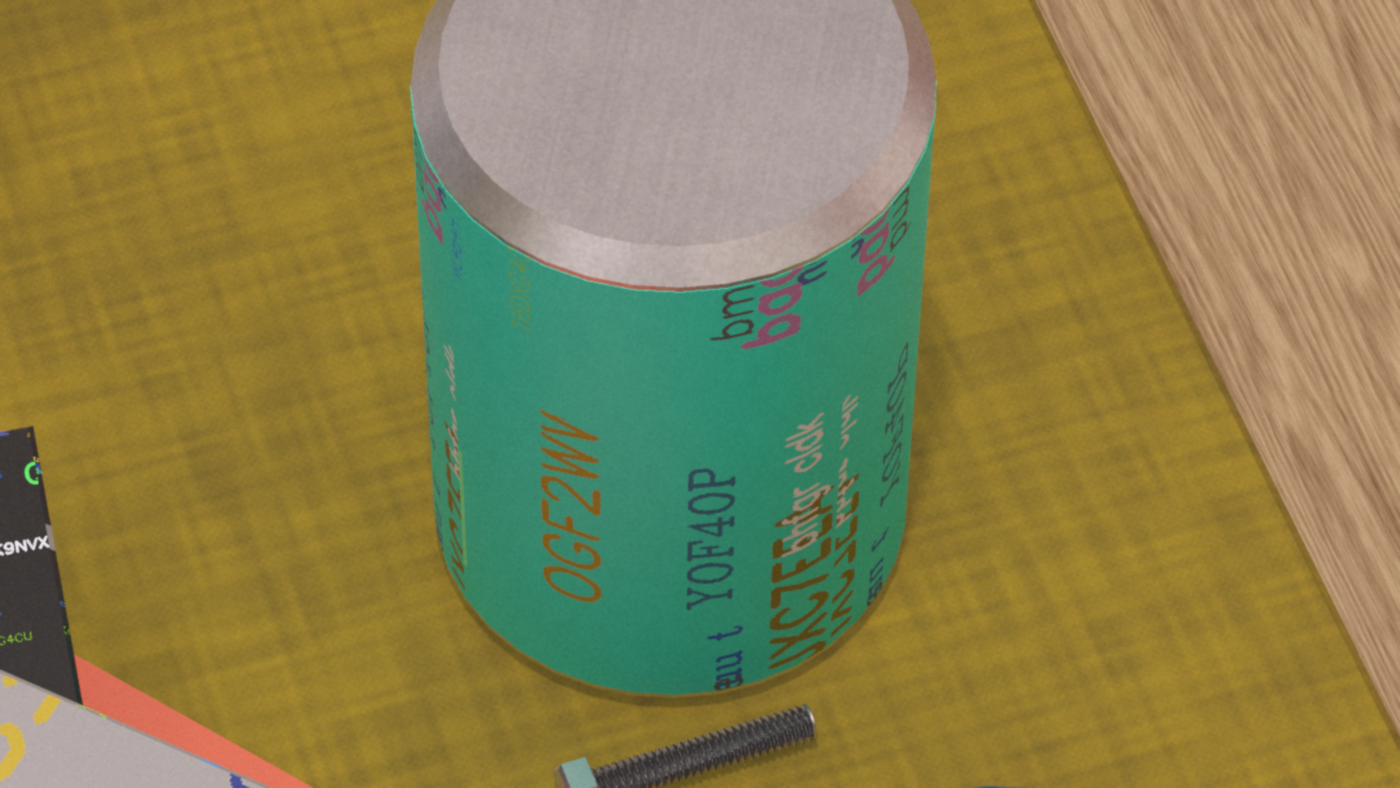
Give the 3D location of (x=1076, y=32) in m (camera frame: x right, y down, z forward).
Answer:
(0.125, -0.120, 1.681)

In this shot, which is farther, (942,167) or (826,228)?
(942,167)

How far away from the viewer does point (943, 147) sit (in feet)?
2.762

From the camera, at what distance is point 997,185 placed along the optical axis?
32.96 inches

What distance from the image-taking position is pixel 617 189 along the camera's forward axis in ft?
2.278

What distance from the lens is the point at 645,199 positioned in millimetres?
693

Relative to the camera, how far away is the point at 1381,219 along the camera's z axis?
163.5 cm

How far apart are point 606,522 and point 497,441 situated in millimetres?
20

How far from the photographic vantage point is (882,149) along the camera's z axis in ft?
2.294

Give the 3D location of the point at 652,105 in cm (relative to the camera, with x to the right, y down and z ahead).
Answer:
(-0.7, -4.0, 70.3)

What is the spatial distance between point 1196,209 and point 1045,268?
2.681 ft

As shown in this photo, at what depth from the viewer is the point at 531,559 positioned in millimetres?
753

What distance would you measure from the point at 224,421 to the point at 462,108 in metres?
0.121

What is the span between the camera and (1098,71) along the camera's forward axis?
1.671m

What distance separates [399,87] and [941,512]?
124 mm

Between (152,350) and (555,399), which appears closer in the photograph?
(555,399)

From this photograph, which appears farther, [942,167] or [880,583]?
[942,167]
